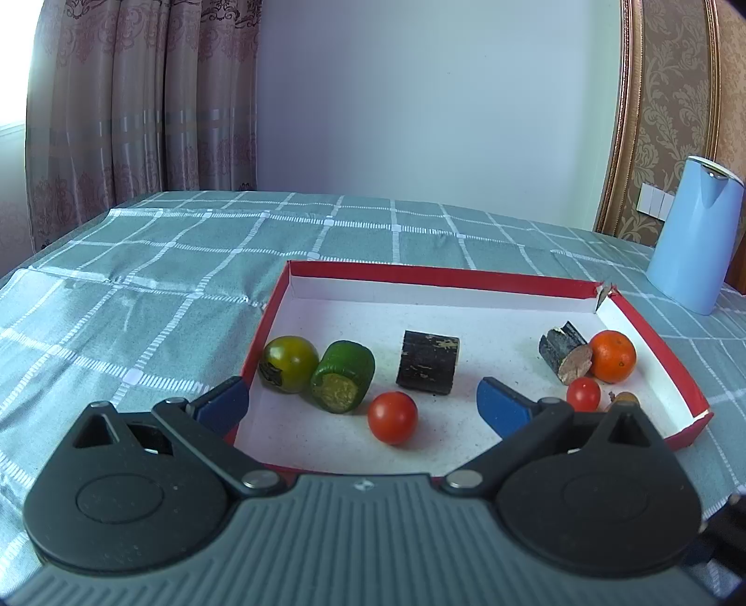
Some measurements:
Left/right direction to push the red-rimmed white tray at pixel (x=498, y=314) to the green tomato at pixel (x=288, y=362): left.
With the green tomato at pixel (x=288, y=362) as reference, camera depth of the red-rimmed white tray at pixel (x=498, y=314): farther.
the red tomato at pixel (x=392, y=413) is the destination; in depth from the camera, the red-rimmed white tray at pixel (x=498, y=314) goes closer
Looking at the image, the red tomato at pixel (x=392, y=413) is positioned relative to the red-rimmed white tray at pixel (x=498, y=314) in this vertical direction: down.
